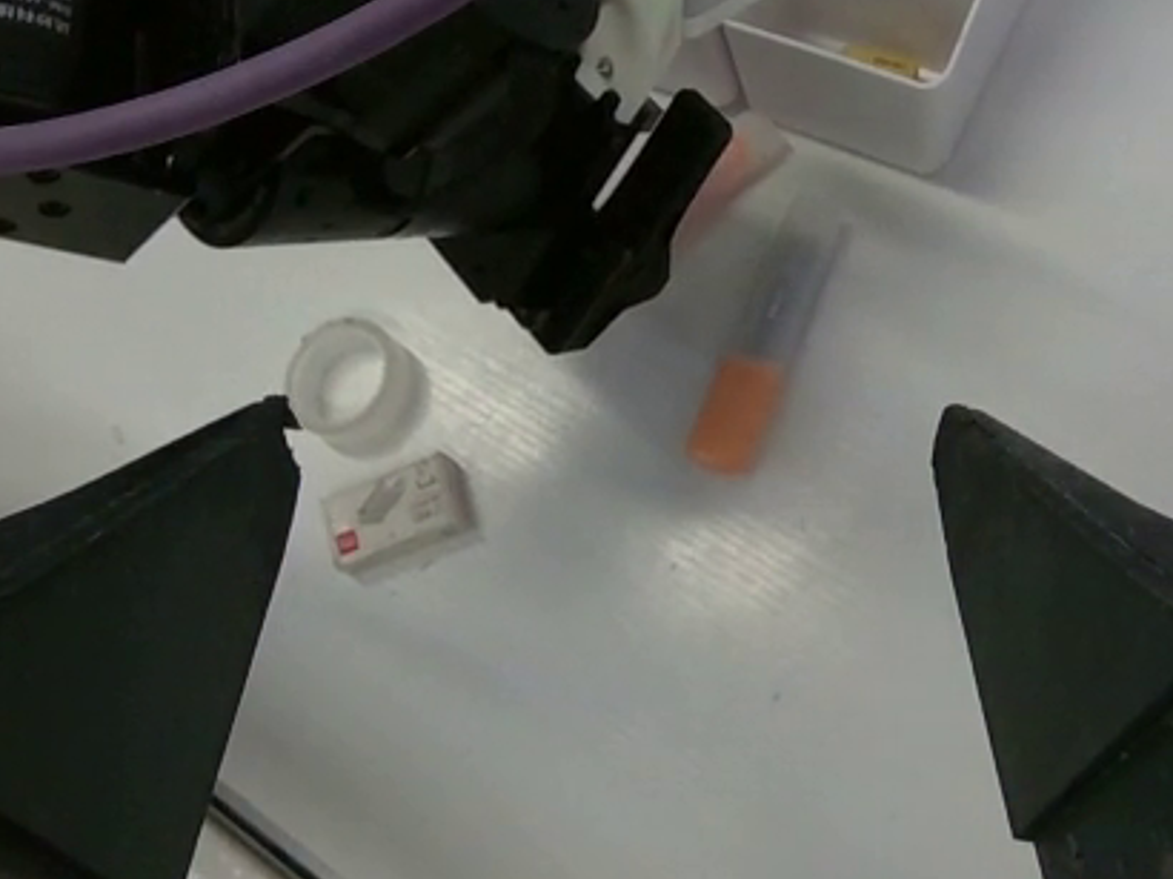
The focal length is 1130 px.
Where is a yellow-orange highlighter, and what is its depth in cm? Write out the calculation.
Pixel: (748, 390)
Edges: (715, 472), (823, 201)
Size in pixels = sqrt((823 - 715)**2 + (472 - 201)**2) = 292 px
Real size ~ 11.9 cm
Distance = focal length * real size / size in pixels = 1130 * 11.9 / 292 = 46.1 cm
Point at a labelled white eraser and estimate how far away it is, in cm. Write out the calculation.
Pixel: (416, 505)
Edges: (329, 537), (463, 487)
Size in pixels = sqrt((463 - 329)**2 + (537 - 487)**2) = 143 px
Real size ~ 5.7 cm
Distance = focal length * real size / size in pixels = 1130 * 5.7 / 143 = 45.0 cm
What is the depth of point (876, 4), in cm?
44.7
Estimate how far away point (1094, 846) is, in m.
0.10
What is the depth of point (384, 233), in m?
0.32
